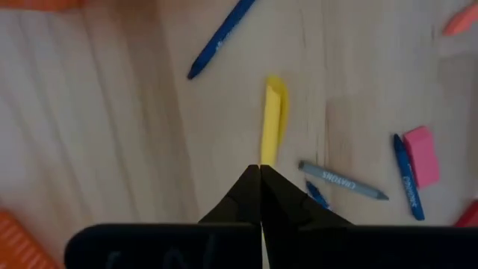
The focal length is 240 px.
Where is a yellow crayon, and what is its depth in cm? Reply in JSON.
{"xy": [272, 119], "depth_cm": 18.0}
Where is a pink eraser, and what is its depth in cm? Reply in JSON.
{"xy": [422, 155], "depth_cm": 20.0}
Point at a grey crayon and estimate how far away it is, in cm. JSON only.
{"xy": [343, 180], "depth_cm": 19.7}
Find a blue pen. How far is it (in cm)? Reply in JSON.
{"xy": [220, 41], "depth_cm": 16.4}
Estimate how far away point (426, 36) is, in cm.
18.0
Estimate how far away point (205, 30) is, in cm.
16.3
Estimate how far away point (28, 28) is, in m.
0.15
